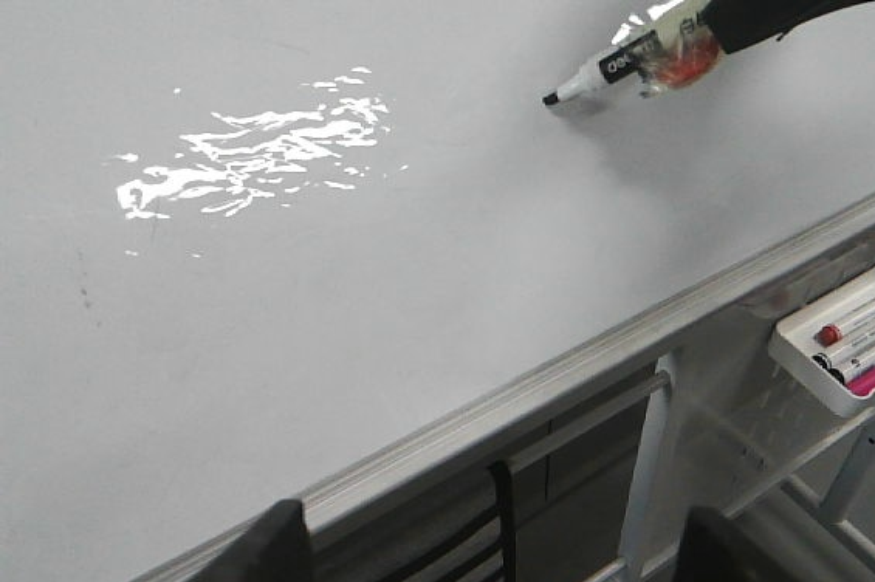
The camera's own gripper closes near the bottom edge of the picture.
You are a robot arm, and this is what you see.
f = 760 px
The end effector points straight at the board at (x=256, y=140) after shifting 89 millimetres left and 41 millimetres up.
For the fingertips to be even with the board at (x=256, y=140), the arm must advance 209 millimetres.
